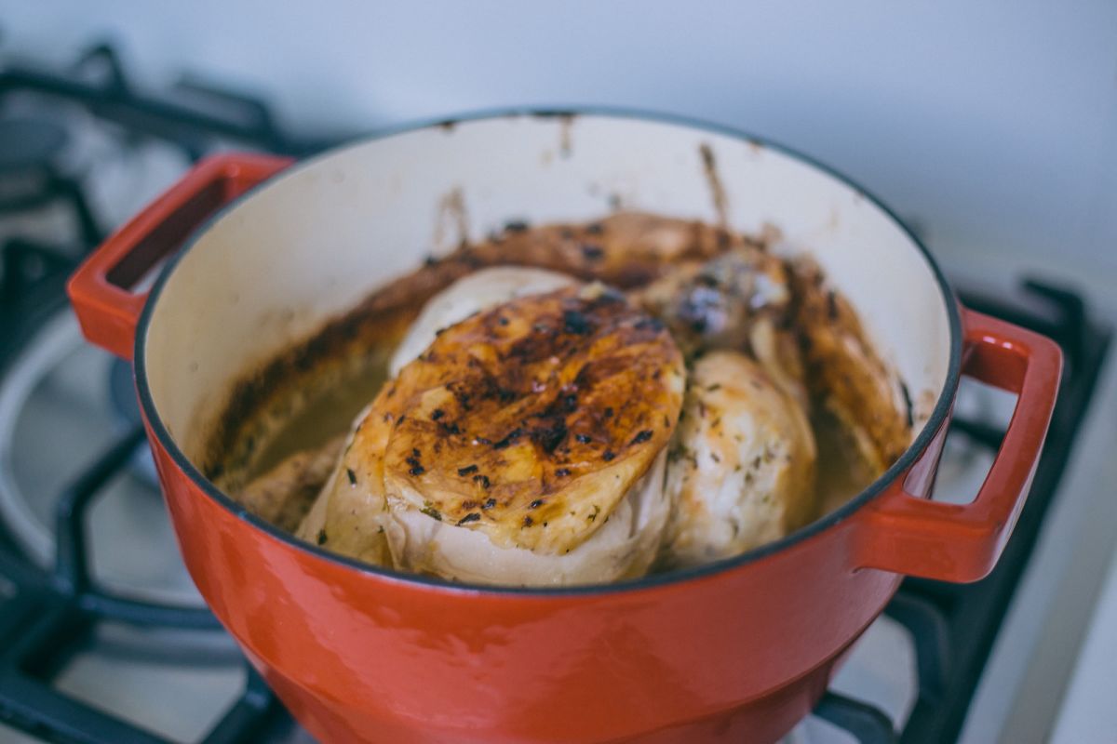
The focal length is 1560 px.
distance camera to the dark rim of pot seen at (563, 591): 41.5 cm
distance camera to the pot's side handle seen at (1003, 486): 44.4 cm
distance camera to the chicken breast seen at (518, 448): 50.3 cm
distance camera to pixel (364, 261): 65.8 cm
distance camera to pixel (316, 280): 64.3 cm
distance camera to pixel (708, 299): 63.7 cm
